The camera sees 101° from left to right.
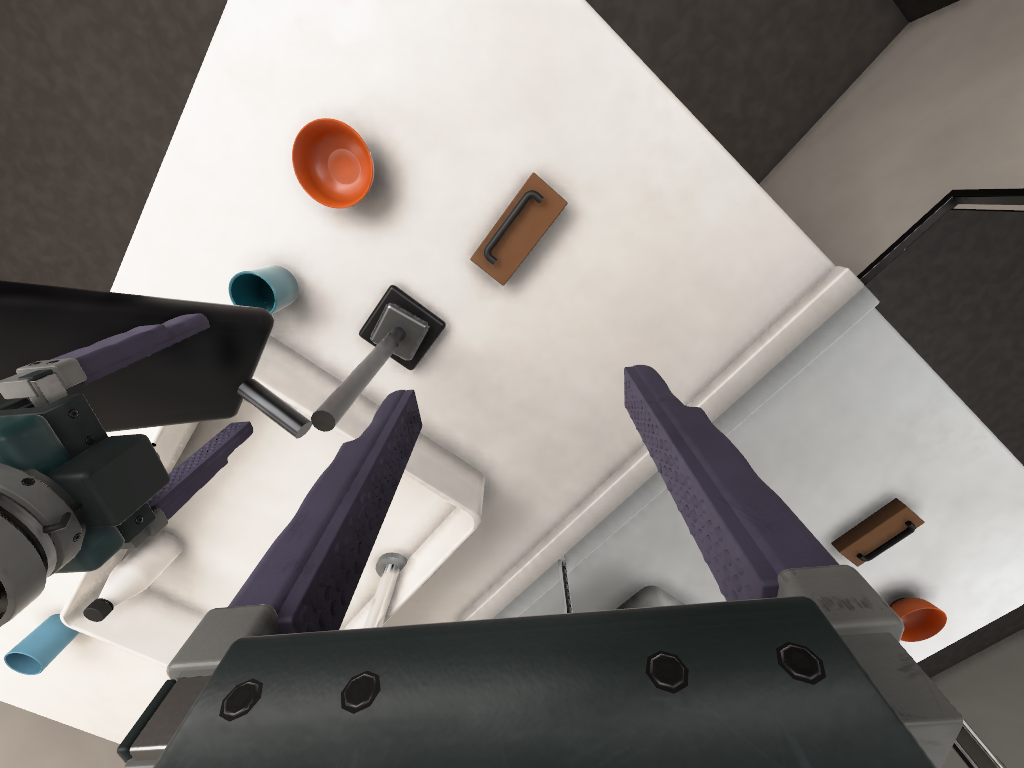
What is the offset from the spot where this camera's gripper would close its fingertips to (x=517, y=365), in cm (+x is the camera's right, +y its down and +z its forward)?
(0.6, -3.5, 51.4)

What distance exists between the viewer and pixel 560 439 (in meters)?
0.737

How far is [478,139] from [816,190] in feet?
3.234

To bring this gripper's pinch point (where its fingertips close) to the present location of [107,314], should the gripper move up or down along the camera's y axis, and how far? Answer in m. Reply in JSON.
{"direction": "up", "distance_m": 0.050}

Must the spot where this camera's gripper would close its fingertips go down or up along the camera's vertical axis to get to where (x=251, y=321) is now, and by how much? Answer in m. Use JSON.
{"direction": "up", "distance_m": 0.057}

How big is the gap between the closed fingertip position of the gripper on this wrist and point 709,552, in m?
0.090

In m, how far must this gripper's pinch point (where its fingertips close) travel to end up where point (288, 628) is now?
0.109

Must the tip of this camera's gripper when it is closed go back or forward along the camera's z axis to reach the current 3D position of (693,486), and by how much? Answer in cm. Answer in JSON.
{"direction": "back", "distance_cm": 6.9}

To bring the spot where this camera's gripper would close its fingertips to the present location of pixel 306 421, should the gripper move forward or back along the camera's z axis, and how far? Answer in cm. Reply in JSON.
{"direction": "forward", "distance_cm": 19.0}

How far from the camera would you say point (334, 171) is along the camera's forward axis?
1.858 feet

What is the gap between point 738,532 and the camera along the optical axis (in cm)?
8.2

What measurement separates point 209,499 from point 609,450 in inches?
29.27

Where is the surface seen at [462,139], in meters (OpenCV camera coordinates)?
(-0.065, -0.319, 0.556)

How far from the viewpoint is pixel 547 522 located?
810 mm

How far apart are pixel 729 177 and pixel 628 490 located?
0.504 meters

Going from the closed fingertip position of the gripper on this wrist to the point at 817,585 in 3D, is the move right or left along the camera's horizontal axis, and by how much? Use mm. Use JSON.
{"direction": "right", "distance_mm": 45}

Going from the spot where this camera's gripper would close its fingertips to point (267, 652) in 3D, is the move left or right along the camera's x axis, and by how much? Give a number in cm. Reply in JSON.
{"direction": "left", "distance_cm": 3.7}

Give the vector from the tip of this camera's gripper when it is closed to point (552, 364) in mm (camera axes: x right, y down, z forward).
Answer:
(62, -36, 513)

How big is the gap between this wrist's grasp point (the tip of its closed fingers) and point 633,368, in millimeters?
45

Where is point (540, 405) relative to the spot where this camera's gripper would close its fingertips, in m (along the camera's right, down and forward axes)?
(0.044, 0.031, 0.543)
